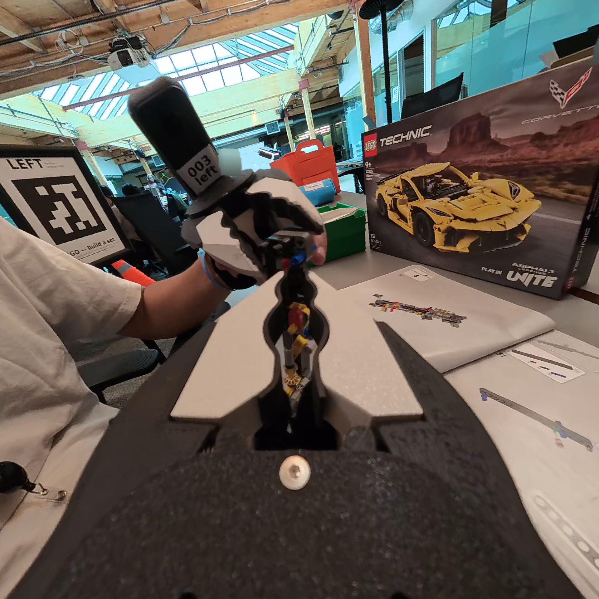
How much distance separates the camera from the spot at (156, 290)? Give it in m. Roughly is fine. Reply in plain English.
It's about 0.4 meters away.
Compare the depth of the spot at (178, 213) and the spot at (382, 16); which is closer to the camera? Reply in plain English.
I'd say the spot at (382, 16).
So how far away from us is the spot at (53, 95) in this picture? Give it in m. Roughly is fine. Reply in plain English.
4.9 meters, roughly.
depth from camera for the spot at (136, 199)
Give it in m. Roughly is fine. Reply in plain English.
Approximately 1.4 meters.
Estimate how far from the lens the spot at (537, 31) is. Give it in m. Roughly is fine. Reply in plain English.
The spot at (537, 31) sits about 3.1 meters away.
